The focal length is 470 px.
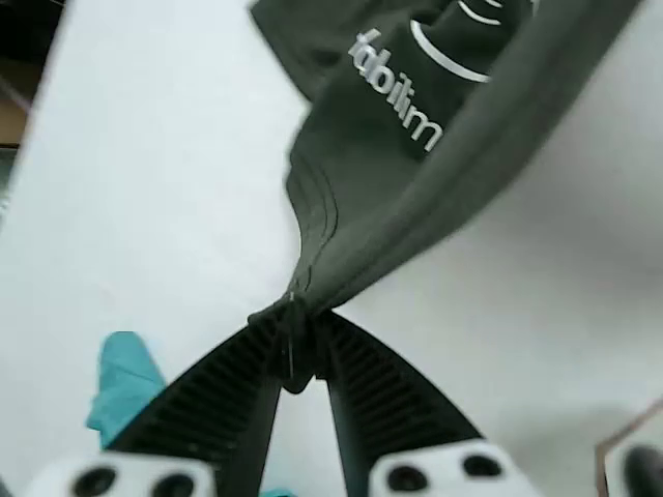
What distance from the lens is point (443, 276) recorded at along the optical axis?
283 mm

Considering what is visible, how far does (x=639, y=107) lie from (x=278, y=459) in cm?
32.0

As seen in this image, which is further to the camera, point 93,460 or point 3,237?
point 3,237

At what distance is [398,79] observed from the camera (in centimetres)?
27.1

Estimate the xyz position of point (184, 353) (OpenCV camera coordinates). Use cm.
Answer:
(-12.0, 8.5, 38.3)

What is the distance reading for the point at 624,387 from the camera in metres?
0.245

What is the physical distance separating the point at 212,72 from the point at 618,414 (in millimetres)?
337

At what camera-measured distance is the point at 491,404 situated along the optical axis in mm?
277

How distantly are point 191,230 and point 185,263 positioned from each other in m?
0.027

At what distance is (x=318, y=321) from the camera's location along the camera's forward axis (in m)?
0.125

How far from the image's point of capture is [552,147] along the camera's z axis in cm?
25.1

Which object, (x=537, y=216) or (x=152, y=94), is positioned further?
(x=152, y=94)

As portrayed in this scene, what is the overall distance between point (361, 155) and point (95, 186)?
0.855 ft

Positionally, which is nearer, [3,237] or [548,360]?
[548,360]

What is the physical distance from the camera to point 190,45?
35.3 cm

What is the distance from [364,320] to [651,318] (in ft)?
0.519

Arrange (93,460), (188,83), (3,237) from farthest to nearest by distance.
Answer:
(3,237) > (188,83) > (93,460)

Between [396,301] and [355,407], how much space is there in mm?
207

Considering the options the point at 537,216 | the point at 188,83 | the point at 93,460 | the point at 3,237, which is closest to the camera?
the point at 93,460

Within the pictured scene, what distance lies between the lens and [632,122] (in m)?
0.235

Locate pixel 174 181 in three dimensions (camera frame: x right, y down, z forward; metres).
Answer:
(-0.124, -0.053, 0.372)

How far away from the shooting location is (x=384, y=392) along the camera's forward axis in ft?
0.316

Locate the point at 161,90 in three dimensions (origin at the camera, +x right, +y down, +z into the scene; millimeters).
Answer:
(-134, -125, 369)
